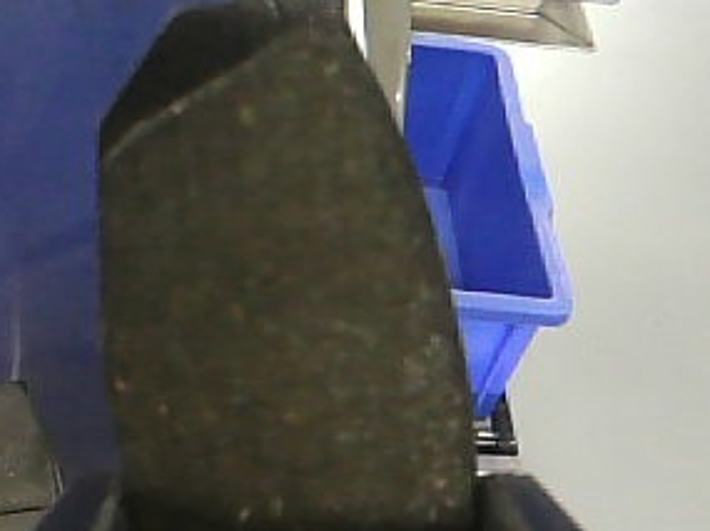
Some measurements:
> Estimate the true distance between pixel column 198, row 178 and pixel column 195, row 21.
About 1.7 centimetres.
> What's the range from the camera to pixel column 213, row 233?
About 11.3 centimetres.
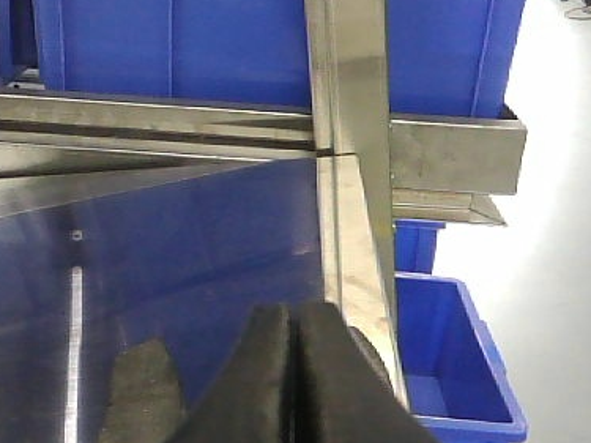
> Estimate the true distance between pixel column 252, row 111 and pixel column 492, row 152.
About 22.2 centimetres.
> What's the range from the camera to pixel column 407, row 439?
About 8.2 centimetres.
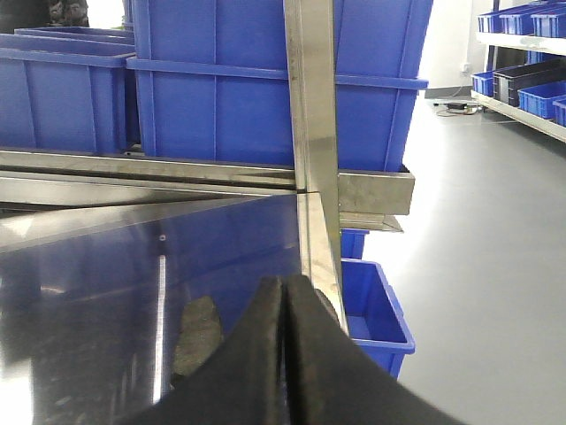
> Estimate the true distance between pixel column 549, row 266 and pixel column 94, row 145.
About 188.9 centimetres.
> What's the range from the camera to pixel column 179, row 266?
About 48.1 centimetres.
